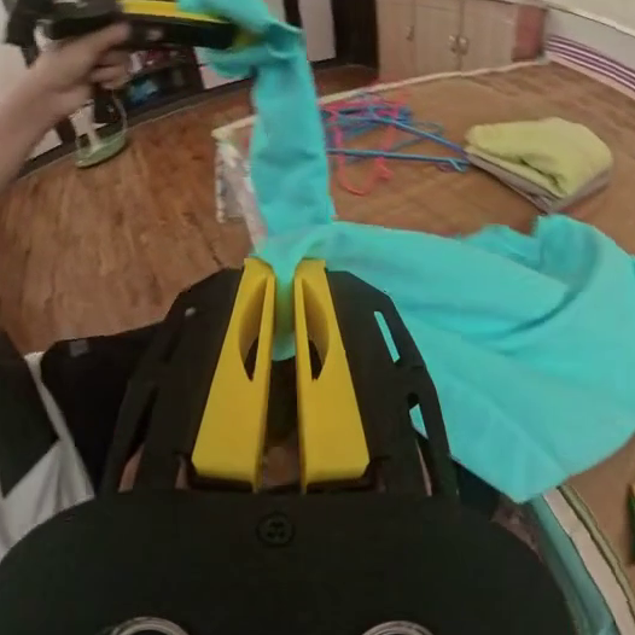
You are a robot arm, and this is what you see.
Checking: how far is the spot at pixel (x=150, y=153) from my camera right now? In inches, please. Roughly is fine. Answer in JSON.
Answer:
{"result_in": 73}
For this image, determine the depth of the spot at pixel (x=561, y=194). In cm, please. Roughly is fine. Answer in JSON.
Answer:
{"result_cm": 50}
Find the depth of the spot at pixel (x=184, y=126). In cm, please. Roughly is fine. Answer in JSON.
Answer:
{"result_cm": 208}
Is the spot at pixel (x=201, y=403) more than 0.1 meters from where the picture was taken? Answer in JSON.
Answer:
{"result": false}
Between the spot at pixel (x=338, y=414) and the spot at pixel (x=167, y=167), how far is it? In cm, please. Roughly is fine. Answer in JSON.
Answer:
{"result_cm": 207}
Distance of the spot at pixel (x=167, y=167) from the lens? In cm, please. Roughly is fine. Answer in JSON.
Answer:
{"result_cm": 172}
